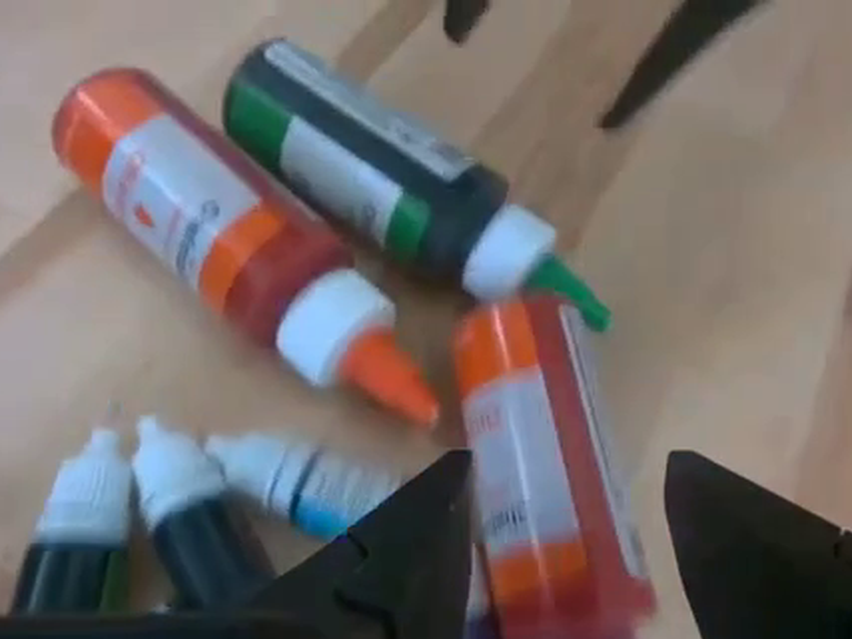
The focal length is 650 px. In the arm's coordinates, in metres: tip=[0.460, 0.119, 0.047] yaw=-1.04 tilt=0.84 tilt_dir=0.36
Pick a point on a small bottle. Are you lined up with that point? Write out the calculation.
Small bottle: at (575, 602)
Spot straight below the gripper: (536, 512)
Gap right in the picture ≈ 0.007 m
Gap up in the picture ≈ -0.017 m
Picture right, in the arm's axes = (cos(yaw), sin(yaw)) = (cos(-1.04), sin(-1.04)) = (0.506, -0.862)
Picture up, in the arm's axes = (-sin(yaw), cos(yaw)) = (0.862, 0.506)
Move = gap right × picture right + gap up × picture up = 0.007 × (0.506, -0.862) + (-0.017) × (0.862, 0.506) = (-0.011, -0.015) m
Target = tip + move = (0.460, 0.119) + (-0.011, -0.015) = (0.449, 0.104) m
Length of the move = √((-0.011)² + (-0.015)²) = 0.019 m
Lined up (within 0.02 m)? 0.019 < 0.02, so yes
